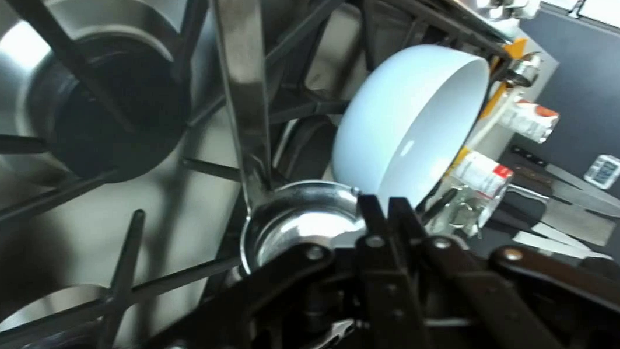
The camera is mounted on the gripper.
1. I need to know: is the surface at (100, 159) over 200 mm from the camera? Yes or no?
yes
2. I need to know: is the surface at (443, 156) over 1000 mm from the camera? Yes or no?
no
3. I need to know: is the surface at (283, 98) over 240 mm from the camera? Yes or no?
yes
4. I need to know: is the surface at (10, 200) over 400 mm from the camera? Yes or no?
no
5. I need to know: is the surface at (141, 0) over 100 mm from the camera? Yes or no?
yes
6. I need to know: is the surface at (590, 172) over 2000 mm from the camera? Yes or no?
no
